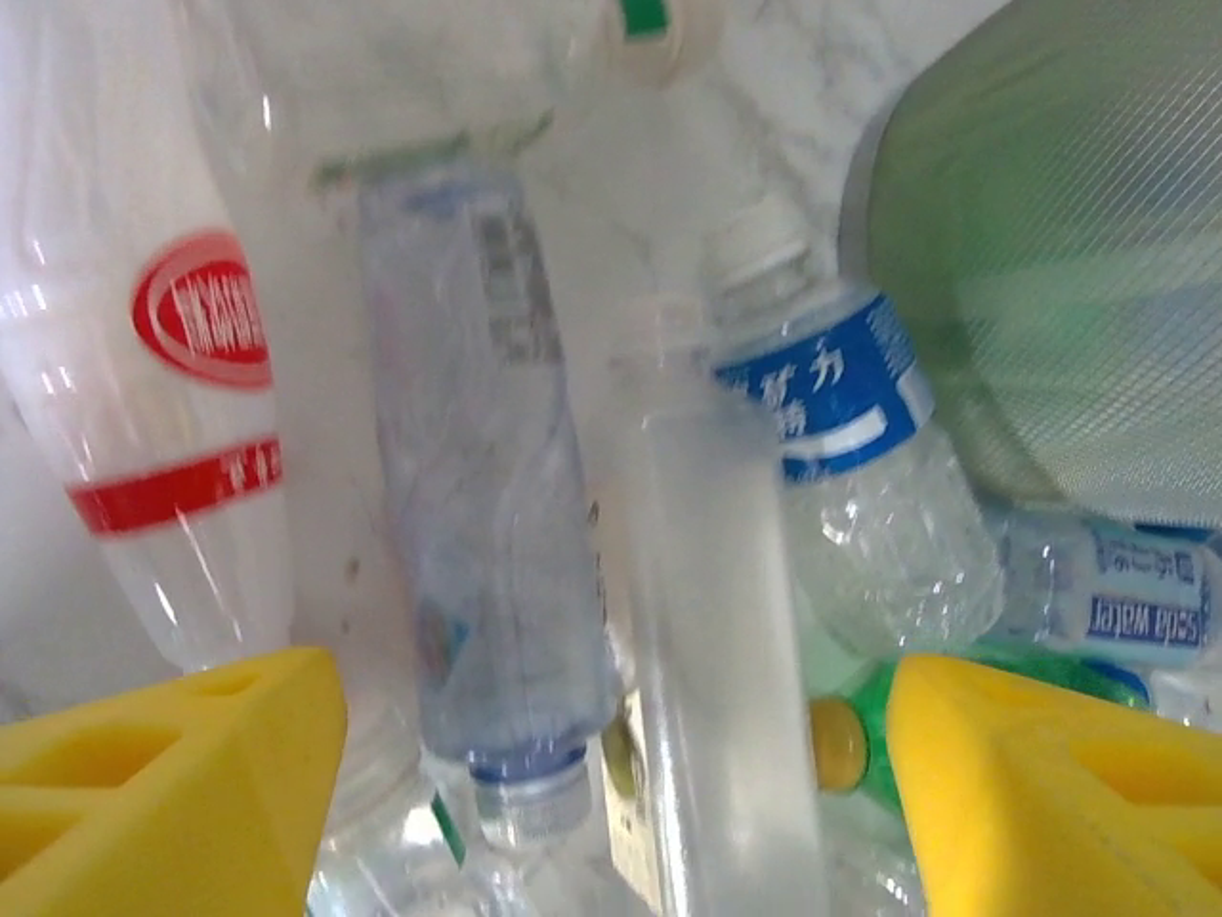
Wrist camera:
Question: In top-left-origin pixel coordinates, is the y of the bottle located at <892, 549> minus the y of the yellow cap located at <837, 734> negative or positive?
[a] negative [b] positive
Answer: a

Question: To centre the bottle located at <892, 549> in view, should the wrist camera pan right or left?
[a] left [b] right
Answer: b

